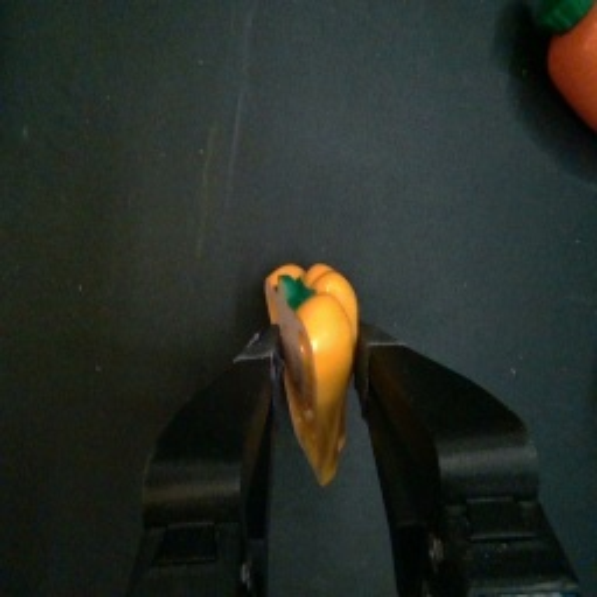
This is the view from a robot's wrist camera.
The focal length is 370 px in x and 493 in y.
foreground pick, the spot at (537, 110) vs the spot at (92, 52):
spot at (92, 52)
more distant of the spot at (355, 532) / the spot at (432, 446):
spot at (355, 532)
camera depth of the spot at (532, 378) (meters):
0.183
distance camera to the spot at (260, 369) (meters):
0.107
